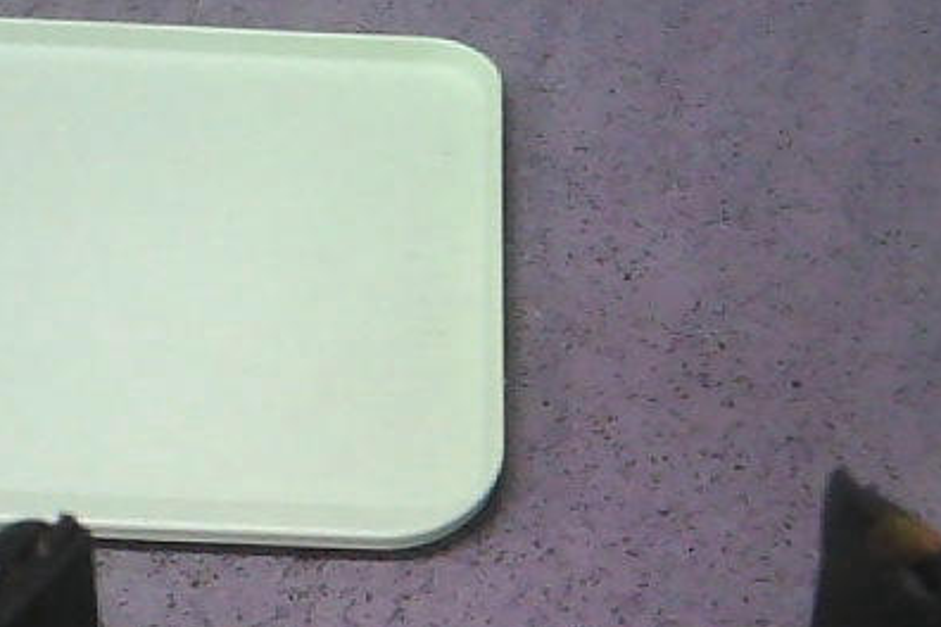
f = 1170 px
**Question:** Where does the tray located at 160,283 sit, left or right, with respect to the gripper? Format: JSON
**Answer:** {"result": "left"}

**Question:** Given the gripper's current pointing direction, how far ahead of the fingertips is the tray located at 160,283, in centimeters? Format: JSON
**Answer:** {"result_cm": 27.9}

